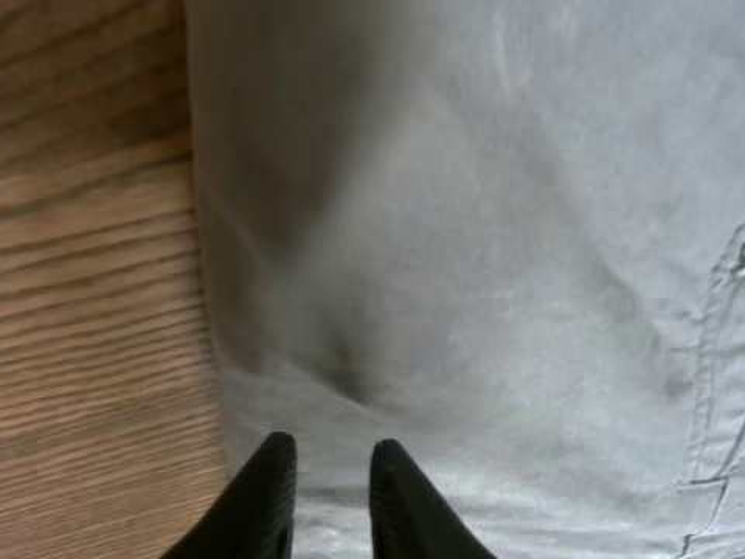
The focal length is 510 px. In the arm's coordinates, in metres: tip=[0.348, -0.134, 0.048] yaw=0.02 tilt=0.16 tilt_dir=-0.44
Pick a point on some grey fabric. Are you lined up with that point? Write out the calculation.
Grey fabric: pixel (516, 179)
Where the gripper would land: (306, 304)
Gap right in the picture: about 0.057 m
Gap up in the picture: about 0.034 m
Picture right, in the arm's axes = (cos(yaw), sin(yaw)) = (cos(0.02), sin(0.02)) = (1.000, 0.020)
Picture up, in the arm's axes = (-sin(yaw), cos(yaw)) = (-0.020, 1.000)
Move = gap right * picture right + gap up * picture up = 0.057 * (1.000, 0.020) + 0.034 * (-0.020, 1.000) = (0.056, 0.035) m
New position = tip + move = (0.348, -0.134) + (0.056, 0.035) = (0.404, -0.099) m
Length of the move = sqrt(0.056^2 + 0.035^2) = 0.066 m
Lined up (within 0.02 m)? 0.066 >= 0.02, so no
